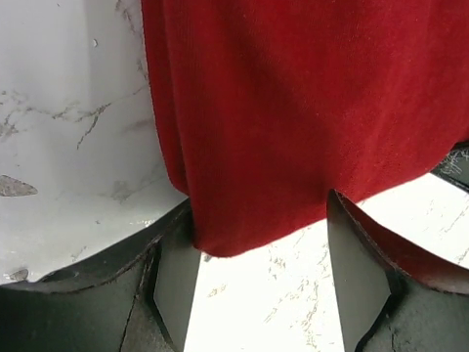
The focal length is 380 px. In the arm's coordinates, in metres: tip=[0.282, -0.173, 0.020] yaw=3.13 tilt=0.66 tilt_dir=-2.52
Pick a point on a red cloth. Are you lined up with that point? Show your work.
Red cloth: pixel (326, 53)
Where the gripper would land if it went straight down: (262, 202)
Offset right in the picture ≈ 0.028 m
Offset up in the picture ≈ 0.054 m
Picture right, in the arm's axes = (cos(yaw), sin(yaw)) = (cos(3.13), sin(3.13)) = (-1.000, 0.012)
Picture up, in the arm's axes = (-sin(yaw), cos(yaw)) = (-0.012, -1.000)
Move = offset right * picture right + offset up * picture up = 0.028 * (-1.000, 0.012) + 0.054 * (-0.012, -1.000) = (-0.029, -0.054) m
Target = tip + move = (0.282, -0.173) + (-0.029, -0.054) = (0.253, -0.227) m
Length of the move = sqrt((-0.029)^2 + (-0.054)^2) = 0.061 m
Lined up (within 0.02 m)? 0.061 >= 0.02, so no
